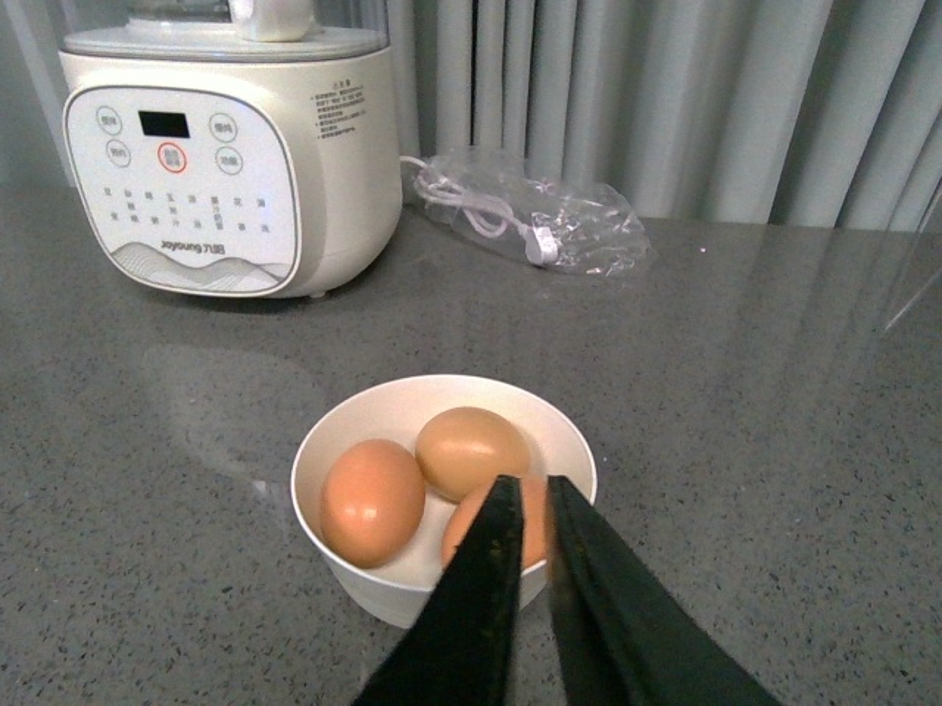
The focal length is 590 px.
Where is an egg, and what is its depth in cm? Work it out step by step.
Position in the image: (374, 486)
Opposite edges: (325, 478), (417, 524)
Apparent size = √((417 - 325)² + (524 - 478)²) = 103 px
Physical size ≈ 4.1 cm
Depth = focal length × physical size / apparent size = 590 × 4.1 / 103 = 23.5 cm
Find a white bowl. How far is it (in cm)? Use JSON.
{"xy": [390, 411], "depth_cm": 27.4}
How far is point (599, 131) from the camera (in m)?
0.598
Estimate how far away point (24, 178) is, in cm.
68.7
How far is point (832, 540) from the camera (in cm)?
26.3
